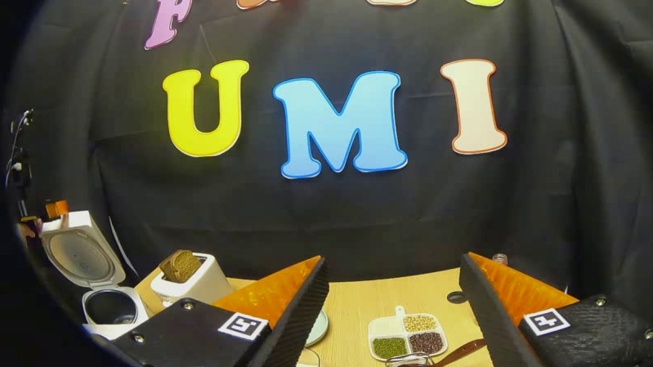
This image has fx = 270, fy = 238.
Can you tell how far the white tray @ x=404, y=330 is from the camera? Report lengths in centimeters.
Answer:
About 47.2 cm.
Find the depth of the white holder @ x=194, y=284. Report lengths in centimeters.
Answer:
Maybe 51.4 cm.
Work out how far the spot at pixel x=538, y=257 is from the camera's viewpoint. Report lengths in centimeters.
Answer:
That's 62.9 cm.
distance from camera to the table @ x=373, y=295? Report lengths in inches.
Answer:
The depth is 25.4 in.
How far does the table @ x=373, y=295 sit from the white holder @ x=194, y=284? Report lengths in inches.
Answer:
Close to 17.8 in.
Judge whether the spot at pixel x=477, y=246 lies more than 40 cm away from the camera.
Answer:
Yep
